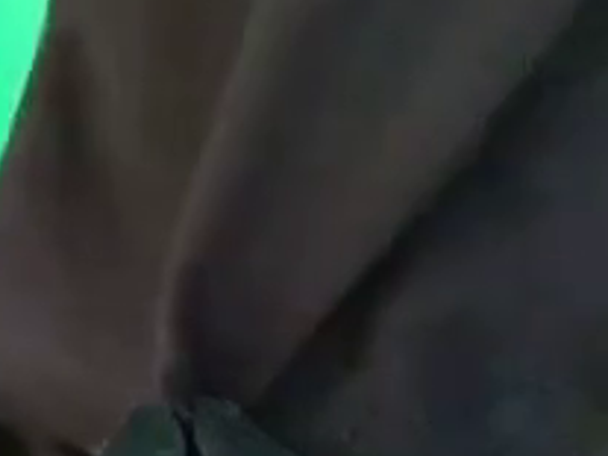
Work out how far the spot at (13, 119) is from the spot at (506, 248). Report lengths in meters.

0.08

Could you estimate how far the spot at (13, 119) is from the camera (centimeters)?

16

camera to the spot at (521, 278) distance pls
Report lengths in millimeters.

142

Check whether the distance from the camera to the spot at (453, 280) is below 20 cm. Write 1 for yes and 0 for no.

1

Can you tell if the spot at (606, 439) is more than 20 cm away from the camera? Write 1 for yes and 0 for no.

0

